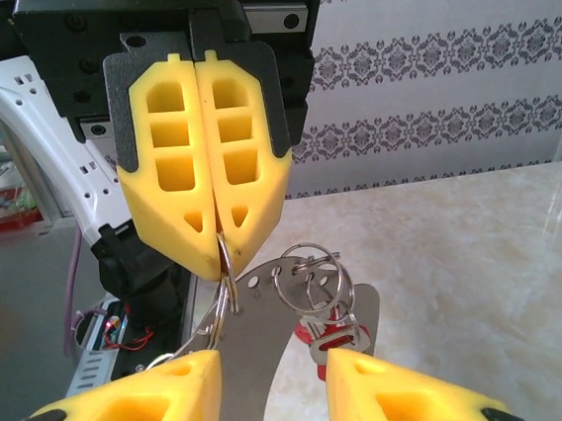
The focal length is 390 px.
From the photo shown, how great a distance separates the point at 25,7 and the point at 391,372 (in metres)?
0.143

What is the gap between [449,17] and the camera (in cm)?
64.1

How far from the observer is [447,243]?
0.559 m

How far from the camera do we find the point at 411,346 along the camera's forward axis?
0.420 m

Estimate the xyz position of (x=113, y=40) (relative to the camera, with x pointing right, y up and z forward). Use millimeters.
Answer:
(-56, 57, 129)

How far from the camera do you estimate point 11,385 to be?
0.423 meters

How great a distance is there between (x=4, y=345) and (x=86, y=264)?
160 mm

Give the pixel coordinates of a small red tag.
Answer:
(303, 332)

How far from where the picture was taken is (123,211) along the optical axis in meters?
0.407

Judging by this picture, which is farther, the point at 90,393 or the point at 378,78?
the point at 378,78

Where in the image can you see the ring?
(223,277)

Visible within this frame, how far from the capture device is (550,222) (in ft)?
1.883

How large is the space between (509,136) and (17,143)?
0.893m

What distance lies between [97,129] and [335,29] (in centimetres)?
56.1

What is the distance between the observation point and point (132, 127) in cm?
11.1

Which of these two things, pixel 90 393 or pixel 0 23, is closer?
pixel 90 393

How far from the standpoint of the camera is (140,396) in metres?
0.069

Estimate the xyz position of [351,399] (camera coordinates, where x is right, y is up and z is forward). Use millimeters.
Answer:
(12, -33, 67)

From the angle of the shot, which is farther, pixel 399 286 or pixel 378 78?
pixel 378 78

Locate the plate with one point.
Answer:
[246,361]
